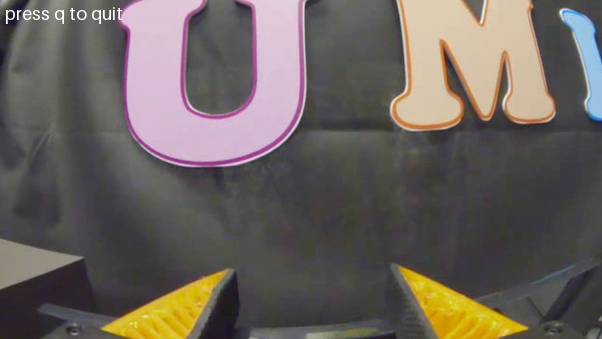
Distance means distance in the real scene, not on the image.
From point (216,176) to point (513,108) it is 17.5 inches.
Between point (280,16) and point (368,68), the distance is 5.7 inches.
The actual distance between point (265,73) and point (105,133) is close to 10.1 inches.
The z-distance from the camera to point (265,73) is 15.0 inches.
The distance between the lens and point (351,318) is 16.1 inches.
